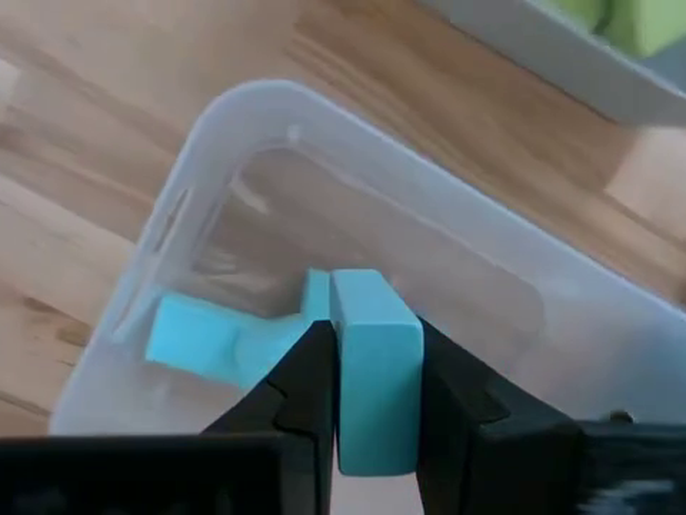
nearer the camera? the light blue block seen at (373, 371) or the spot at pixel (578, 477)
The spot at pixel (578, 477).

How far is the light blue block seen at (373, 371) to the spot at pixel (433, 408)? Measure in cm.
Around 1.2 centimeters.

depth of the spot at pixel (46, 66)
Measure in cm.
Around 18.9 centimeters.

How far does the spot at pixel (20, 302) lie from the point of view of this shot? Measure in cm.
Around 20.3 centimeters.

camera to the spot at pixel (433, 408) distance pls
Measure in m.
Around 0.074 meters.

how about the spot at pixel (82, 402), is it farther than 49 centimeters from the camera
No.

